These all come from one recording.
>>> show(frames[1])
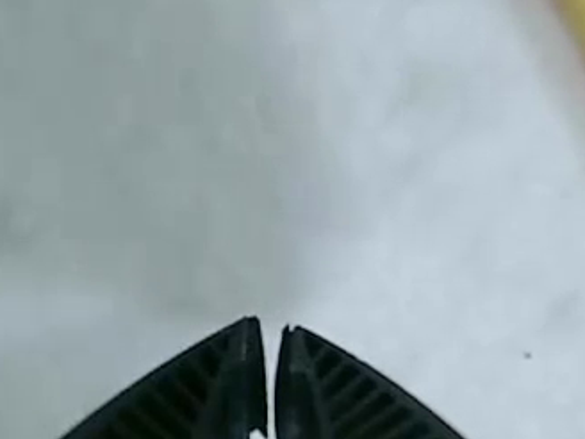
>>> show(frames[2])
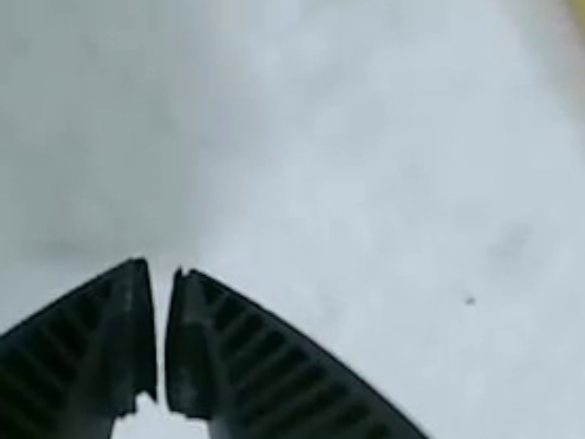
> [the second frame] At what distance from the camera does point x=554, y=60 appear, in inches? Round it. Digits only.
5
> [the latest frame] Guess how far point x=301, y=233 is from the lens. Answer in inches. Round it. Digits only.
5
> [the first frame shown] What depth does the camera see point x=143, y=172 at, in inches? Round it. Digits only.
5
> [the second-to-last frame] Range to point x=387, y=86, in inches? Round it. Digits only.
5
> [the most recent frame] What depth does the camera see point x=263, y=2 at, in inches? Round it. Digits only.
5
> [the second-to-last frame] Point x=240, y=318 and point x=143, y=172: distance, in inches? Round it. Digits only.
1
